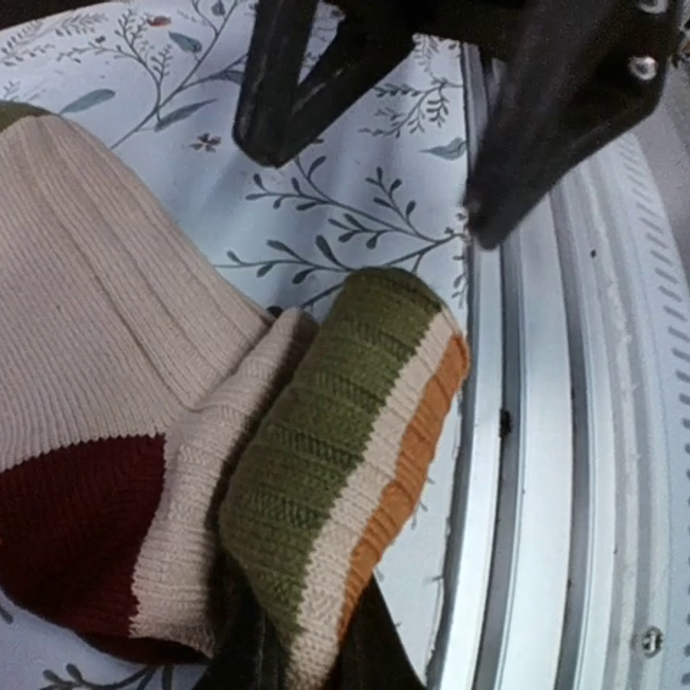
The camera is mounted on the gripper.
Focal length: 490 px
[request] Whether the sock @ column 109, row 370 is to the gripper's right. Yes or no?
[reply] No.
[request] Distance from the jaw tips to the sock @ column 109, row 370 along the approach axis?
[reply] I'd say 0.035 meters.
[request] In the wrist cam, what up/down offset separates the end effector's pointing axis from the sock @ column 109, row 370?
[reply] Moving 0.032 meters up aligns it.
